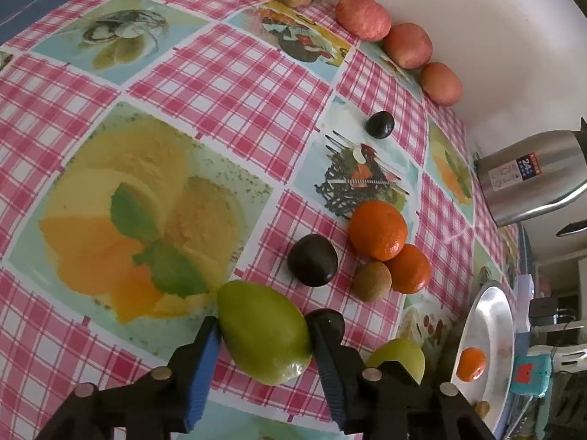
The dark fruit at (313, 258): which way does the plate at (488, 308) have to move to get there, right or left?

left

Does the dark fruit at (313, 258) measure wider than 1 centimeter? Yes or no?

yes

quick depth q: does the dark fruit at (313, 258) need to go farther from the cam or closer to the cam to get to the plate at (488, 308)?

farther

